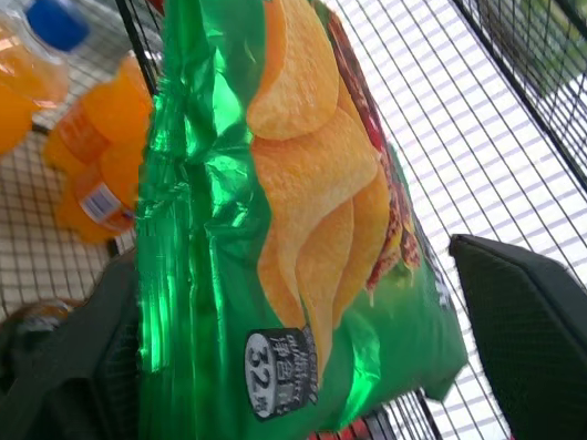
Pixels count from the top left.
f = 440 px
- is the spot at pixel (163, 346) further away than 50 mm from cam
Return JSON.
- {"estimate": true}
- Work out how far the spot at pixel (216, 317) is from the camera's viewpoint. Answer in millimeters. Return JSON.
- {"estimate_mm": 60}
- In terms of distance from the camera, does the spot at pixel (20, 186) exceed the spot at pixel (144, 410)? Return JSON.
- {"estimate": true}
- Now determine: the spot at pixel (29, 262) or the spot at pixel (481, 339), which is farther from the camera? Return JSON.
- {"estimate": "spot at pixel (29, 262)"}
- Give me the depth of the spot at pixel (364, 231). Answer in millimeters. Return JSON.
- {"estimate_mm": 109}
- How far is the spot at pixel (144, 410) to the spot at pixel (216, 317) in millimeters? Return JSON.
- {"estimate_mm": 18}
